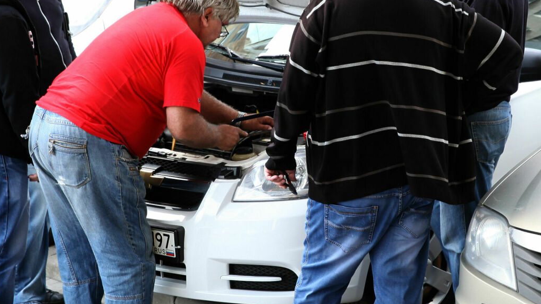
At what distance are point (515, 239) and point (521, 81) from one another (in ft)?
5.13

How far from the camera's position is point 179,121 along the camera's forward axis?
4.77 m

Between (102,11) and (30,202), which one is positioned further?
(102,11)

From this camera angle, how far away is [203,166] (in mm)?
5850

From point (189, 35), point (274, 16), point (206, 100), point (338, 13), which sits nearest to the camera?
point (338, 13)

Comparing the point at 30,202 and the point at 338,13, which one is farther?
the point at 30,202

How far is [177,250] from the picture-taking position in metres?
5.37

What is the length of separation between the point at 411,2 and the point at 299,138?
230 cm

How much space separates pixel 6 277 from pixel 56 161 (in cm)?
112

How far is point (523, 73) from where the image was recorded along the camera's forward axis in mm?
5218

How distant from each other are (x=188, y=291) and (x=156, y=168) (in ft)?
2.64

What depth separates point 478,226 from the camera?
4.35 metres

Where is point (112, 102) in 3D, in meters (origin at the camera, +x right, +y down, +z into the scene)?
(-0.59, -0.18, 4.80)

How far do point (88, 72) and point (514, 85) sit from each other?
161cm

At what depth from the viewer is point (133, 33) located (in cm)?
486

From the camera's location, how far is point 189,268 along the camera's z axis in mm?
5346

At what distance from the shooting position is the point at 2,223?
18.4ft

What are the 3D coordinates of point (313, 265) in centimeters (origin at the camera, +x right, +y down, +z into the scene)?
(14, 38, 434)

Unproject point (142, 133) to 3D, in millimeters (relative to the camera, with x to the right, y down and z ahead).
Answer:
(-498, -71, 4984)

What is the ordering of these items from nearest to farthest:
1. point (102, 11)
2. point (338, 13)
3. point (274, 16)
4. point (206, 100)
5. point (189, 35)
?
point (338, 13), point (189, 35), point (206, 100), point (274, 16), point (102, 11)

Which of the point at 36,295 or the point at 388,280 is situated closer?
the point at 388,280

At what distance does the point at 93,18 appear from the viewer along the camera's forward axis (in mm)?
9985

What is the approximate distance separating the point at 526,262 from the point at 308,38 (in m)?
0.93
